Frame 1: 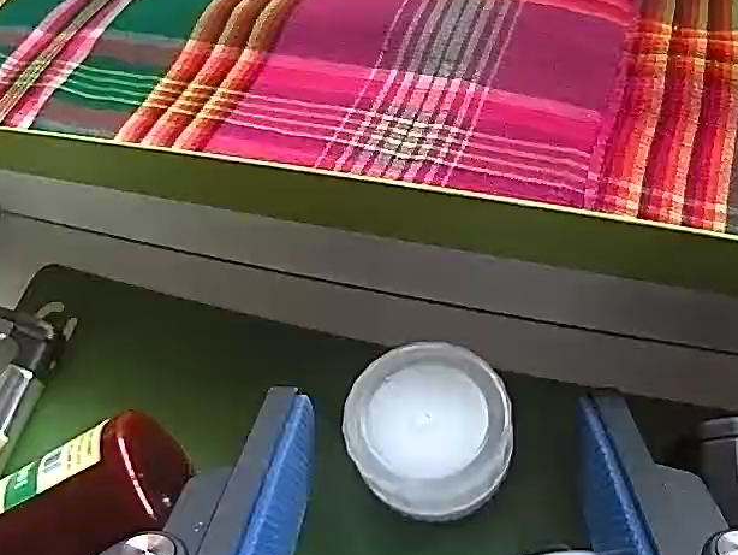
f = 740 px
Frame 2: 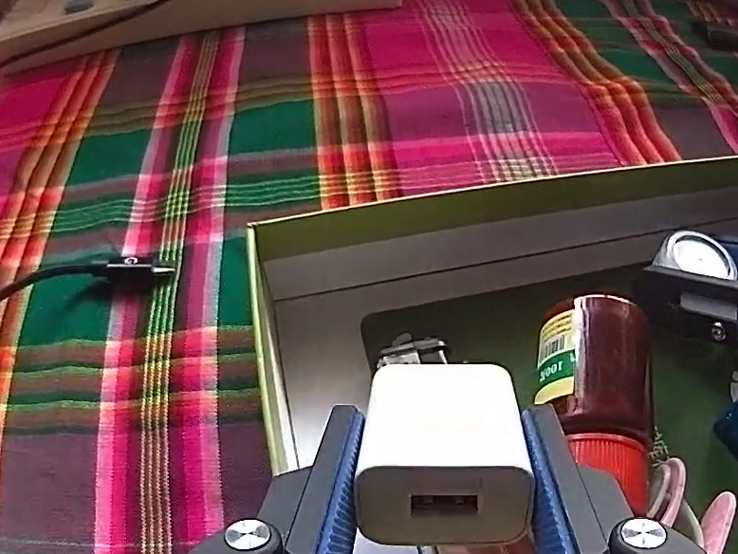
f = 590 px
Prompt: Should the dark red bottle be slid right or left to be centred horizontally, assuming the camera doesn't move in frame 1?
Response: right

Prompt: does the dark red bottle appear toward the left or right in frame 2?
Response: right

